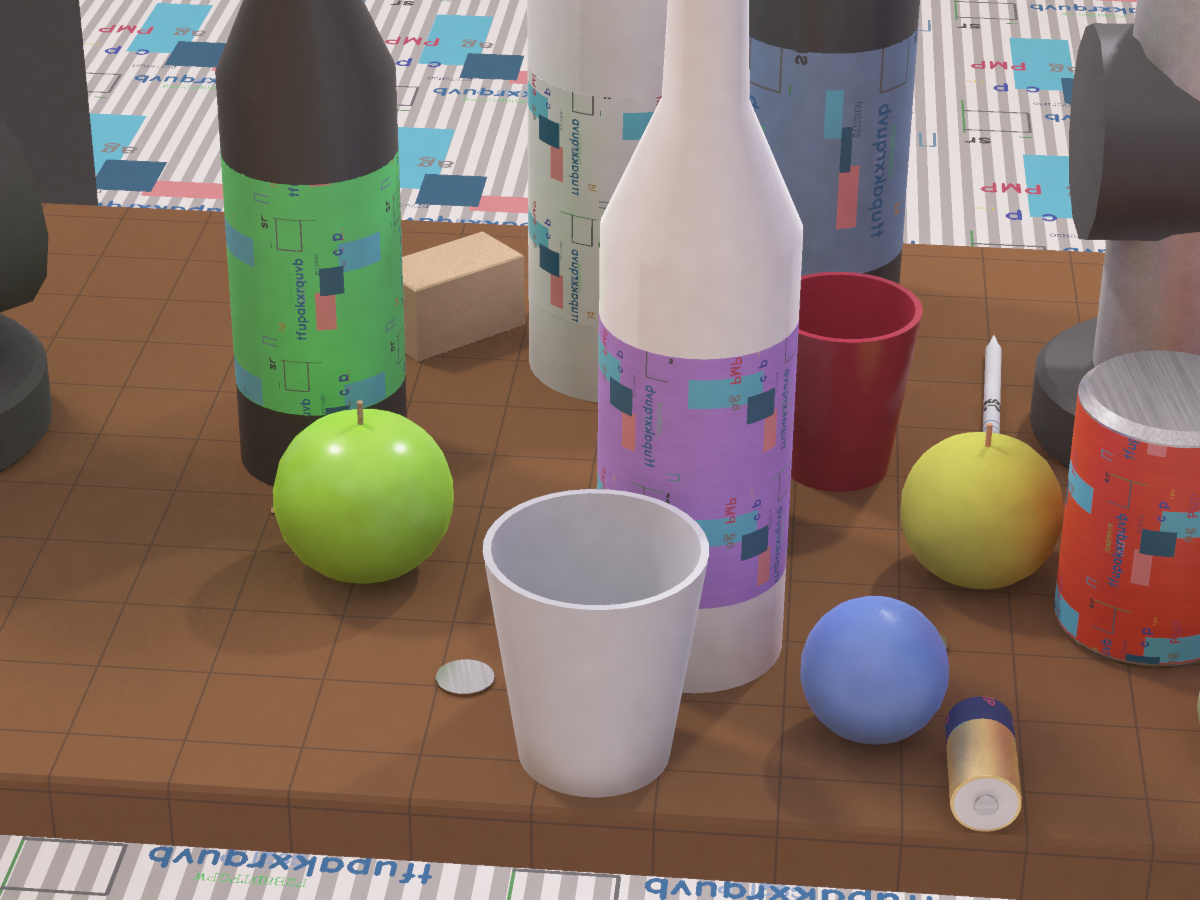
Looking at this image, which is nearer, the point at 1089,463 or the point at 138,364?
the point at 1089,463

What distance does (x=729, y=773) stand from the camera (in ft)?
3.343

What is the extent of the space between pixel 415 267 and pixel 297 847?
0.372m

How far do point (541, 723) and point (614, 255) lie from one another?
175mm

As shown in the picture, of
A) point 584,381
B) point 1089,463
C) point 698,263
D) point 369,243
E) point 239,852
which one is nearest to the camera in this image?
point 698,263

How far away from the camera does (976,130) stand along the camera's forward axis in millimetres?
3339

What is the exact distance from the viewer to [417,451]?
1.104 metres

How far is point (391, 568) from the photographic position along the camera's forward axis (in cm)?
110.7

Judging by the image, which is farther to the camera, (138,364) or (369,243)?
(138,364)

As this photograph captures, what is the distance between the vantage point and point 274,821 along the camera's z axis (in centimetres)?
101.3

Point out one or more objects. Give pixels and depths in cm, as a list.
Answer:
- ball (874, 670): 100.1 cm

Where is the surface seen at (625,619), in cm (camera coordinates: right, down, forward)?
(0.9, 6.0, 95.3)

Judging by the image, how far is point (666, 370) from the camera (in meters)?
0.994

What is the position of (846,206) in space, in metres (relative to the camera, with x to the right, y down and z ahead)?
(0.117, -0.116, 1.277)

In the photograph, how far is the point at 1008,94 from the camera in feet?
11.288

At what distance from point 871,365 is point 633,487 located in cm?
17.6

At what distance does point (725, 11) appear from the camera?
94.7 centimetres

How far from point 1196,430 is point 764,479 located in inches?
6.55
